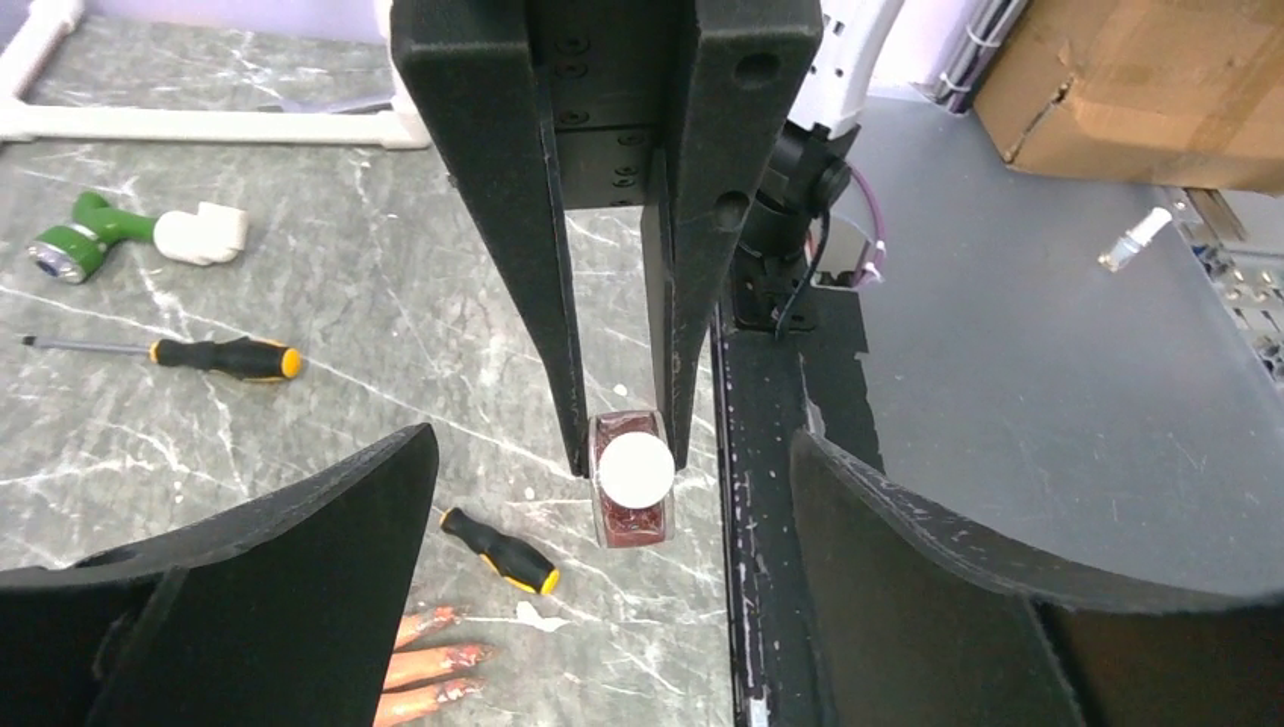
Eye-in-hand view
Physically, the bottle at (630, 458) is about 34 mm in length.
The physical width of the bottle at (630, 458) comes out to 16 mm.
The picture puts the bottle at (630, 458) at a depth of 132 mm.
